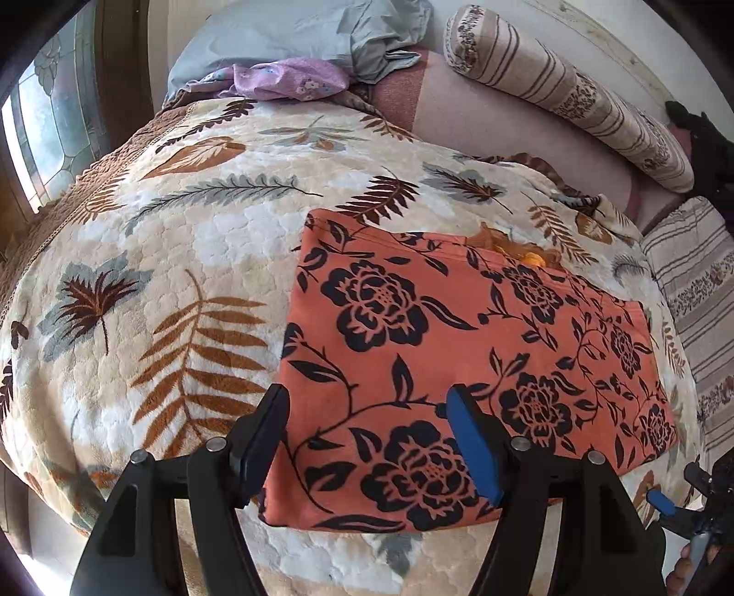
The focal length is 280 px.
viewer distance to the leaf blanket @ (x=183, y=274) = 8.1 inches
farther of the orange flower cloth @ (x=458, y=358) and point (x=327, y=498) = the orange flower cloth @ (x=458, y=358)
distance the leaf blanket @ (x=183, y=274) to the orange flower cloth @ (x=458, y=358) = 9.3 inches
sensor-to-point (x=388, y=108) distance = 18.5 inches
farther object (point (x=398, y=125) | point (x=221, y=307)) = point (x=398, y=125)
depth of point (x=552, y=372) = 7.9 inches
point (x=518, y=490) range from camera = 2.1 inches
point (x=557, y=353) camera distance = 8.5 inches
